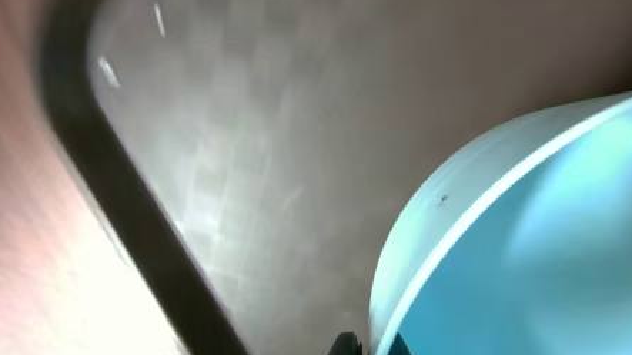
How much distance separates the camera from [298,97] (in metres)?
0.164

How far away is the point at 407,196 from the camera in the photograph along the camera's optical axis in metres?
0.159

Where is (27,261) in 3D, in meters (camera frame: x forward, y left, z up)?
(0.198, 0.117, -0.035)

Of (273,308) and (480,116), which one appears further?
(273,308)

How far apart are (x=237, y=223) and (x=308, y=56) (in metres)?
0.065

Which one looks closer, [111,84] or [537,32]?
[537,32]

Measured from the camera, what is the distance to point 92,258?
0.625 ft

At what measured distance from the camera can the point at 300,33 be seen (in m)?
0.161

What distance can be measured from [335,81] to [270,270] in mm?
73

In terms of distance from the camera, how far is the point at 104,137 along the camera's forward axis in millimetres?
181

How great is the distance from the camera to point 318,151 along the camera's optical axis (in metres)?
0.164

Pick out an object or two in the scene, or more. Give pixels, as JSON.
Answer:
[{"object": "light blue bowl", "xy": [592, 275]}]

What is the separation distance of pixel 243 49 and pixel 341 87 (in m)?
0.037

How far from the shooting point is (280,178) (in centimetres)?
16.9

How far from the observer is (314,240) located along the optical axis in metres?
0.169

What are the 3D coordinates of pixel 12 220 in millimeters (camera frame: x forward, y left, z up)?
(197, 122, -18)

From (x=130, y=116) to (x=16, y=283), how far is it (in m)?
0.089

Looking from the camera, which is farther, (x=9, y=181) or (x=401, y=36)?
(x=9, y=181)
